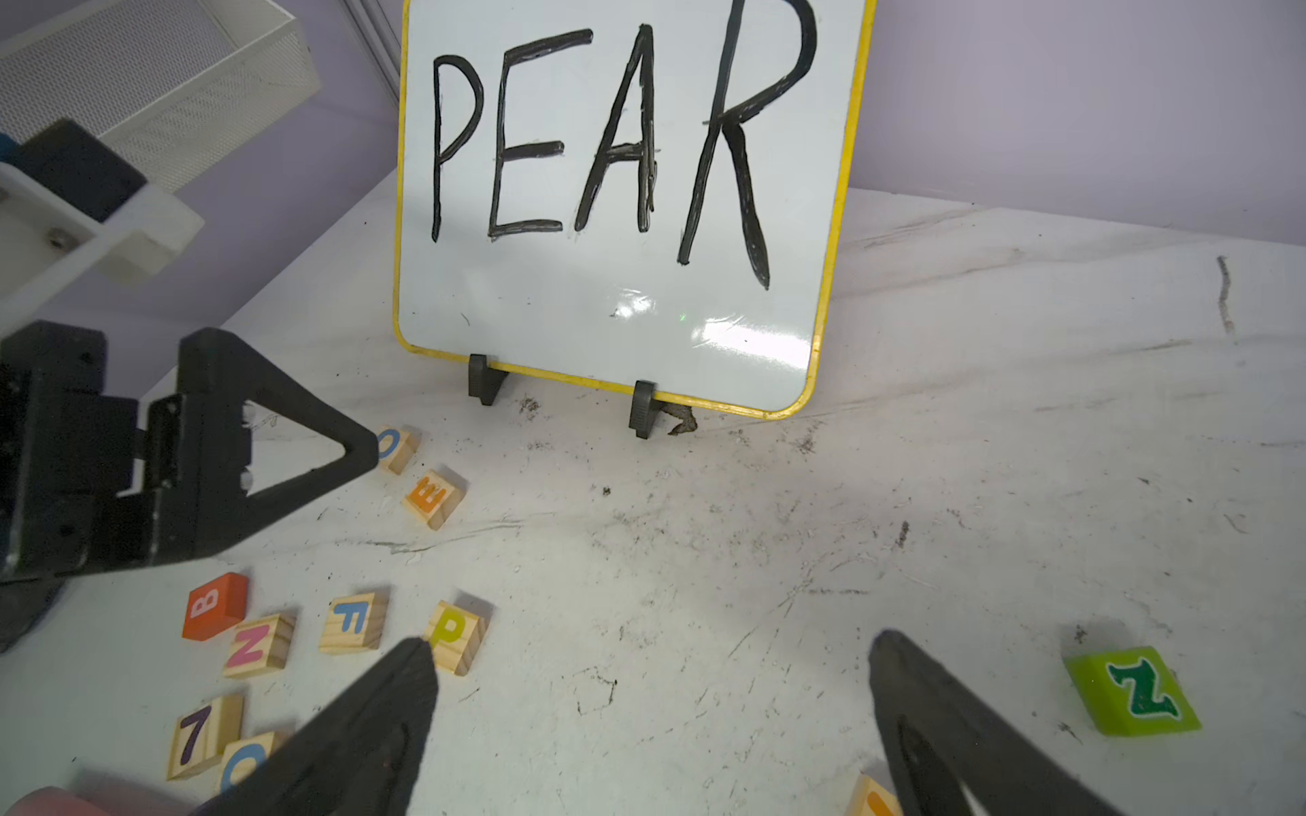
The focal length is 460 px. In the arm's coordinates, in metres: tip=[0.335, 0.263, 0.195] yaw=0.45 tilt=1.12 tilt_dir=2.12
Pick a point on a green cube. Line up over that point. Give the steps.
Green cube: pixel (1136, 701)
Going straight down, the gripper lands at: (710, 727)
Offset right in the picture ≈ 0.184 m
Offset up in the picture ≈ 0.008 m
Picture right, in the arm's axes = (cos(yaw), sin(yaw)) = (cos(0.45), sin(0.45)) = (0.900, 0.435)
Picture up, in the arm's axes = (-sin(yaw), cos(yaw)) = (-0.435, 0.900)
Move = offset right × picture right + offset up × picture up = 0.184 × (0.900, 0.435) + 0.008 × (-0.435, 0.900) = (0.162, 0.087) m
Goal = tip + move = (0.335, 0.263) + (0.162, 0.087) = (0.497, 0.350) m
Length of the move = √(0.162² + 0.087²) = 0.184 m
Lined up to begin with (within 0.02 m)? 0.184 ≥ 0.02, so no
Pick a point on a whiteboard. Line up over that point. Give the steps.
Whiteboard: pixel (587, 307)
Going straight down, the gripper lands at: (710, 727)
Offset right in the picture ≈ -0.066 m
Offset up in the picture ≈ 0.229 m
Picture right, in the arm's axes = (cos(yaw), sin(yaw)) = (cos(0.45), sin(0.45)) = (0.900, 0.435)
Picture up, in the arm's axes = (-sin(yaw), cos(yaw)) = (-0.435, 0.900)
Move = offset right × picture right + offset up × picture up = -0.066 × (0.900, 0.435) + 0.229 × (-0.435, 0.900) = (-0.159, 0.177) m
Goal = tip + move = (0.335, 0.263) + (-0.159, 0.177) = (0.176, 0.440) m
Length of the move = √((-0.159)² + 0.177²) = 0.238 m
Lined up to begin with (within 0.02 m)? 0.238 ≥ 0.02, so no
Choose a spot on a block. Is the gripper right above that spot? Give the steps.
Block: pixel (215, 604)
Going straight down, the gripper lands at: (710, 727)
Offset right in the picture ≈ -0.323 m
Offset up in the picture ≈ 0.062 m
Picture right, in the arm's axes = (cos(yaw), sin(yaw)) = (cos(0.45), sin(0.45)) = (0.900, 0.435)
Picture up, in the arm's axes = (-sin(yaw), cos(yaw)) = (-0.435, 0.900)
Move = offset right × picture right + offset up × picture up = -0.323 × (0.900, 0.435) + 0.062 × (-0.435, 0.900) = (-0.318, -0.085) m
Goal = tip + move = (0.335, 0.263) + (-0.318, -0.085) = (0.017, 0.178) m
Length of the move = √((-0.318)² + (-0.085)²) = 0.329 m
Lined up (within 0.02 m)? 0.329 ≥ 0.02, so no
